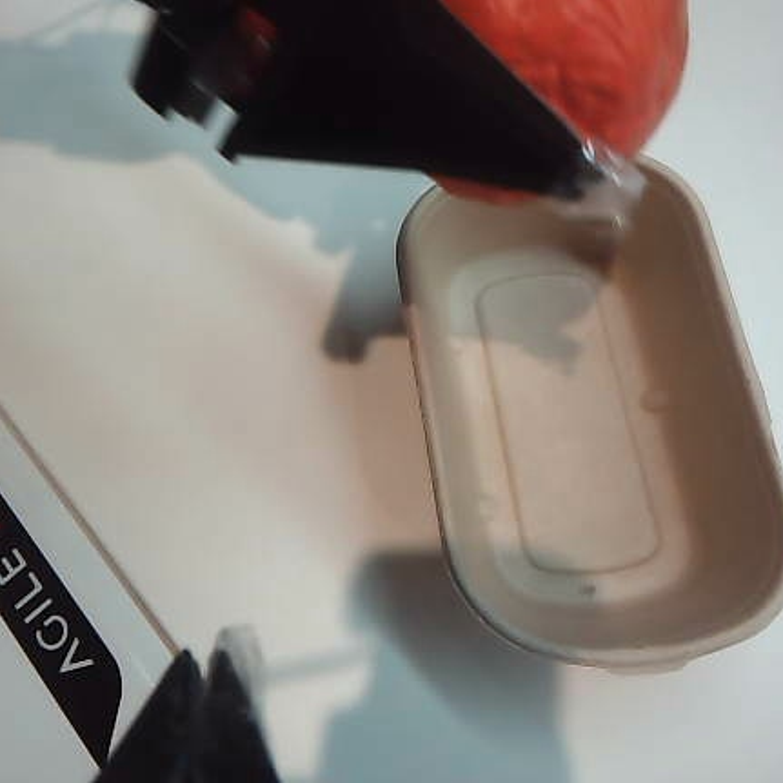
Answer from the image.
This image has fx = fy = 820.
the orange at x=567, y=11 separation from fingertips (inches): 6.0
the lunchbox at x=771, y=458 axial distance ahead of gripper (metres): 0.153
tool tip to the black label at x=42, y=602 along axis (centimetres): 17.4
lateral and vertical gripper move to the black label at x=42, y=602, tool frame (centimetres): 9.6 left, then 19.0 down
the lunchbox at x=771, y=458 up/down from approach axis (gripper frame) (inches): 3.6 down
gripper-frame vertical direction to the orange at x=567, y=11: up
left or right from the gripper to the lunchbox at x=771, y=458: right
